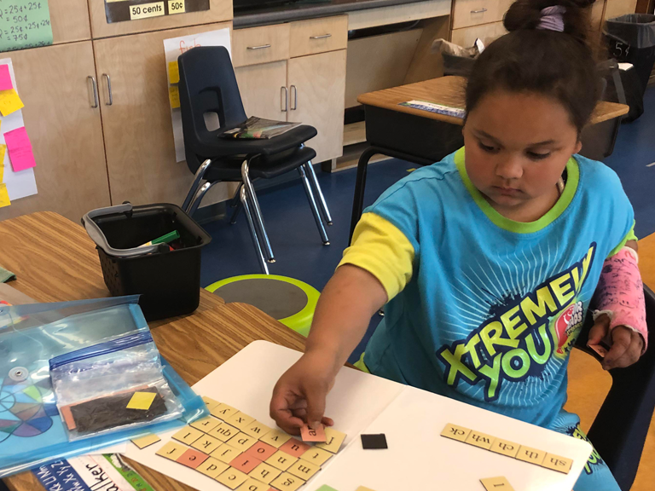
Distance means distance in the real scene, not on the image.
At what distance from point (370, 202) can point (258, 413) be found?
2.60 metres

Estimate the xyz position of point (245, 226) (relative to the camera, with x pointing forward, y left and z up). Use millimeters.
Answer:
(3182, 381, 89)

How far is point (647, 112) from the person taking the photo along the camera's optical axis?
16.0 ft

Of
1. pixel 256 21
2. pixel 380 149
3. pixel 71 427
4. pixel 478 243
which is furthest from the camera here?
pixel 256 21

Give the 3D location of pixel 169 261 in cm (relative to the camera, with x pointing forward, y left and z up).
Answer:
(96, 22, -2)

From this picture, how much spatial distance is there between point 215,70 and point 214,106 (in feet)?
0.48

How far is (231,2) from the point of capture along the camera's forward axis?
2781mm

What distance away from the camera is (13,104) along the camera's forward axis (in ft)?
7.53

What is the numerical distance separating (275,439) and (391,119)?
162 cm

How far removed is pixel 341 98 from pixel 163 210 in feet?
8.44

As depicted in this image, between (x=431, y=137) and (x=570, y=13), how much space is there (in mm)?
1197

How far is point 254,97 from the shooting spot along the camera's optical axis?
3126 millimetres

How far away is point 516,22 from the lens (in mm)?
934

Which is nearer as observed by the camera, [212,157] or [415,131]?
[415,131]

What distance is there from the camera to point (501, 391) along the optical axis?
959 mm

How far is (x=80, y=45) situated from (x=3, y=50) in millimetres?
273

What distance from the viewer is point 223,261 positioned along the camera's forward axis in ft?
9.16

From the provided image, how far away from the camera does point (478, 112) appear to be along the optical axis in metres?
0.88

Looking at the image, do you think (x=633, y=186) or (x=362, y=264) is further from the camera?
(x=633, y=186)

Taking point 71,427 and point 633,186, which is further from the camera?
point 633,186

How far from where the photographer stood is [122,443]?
716 mm

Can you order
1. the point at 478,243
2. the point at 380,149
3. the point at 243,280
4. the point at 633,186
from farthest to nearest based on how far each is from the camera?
the point at 633,186, the point at 380,149, the point at 243,280, the point at 478,243

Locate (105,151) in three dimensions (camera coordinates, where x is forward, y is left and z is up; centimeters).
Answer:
(262, 85, 36)
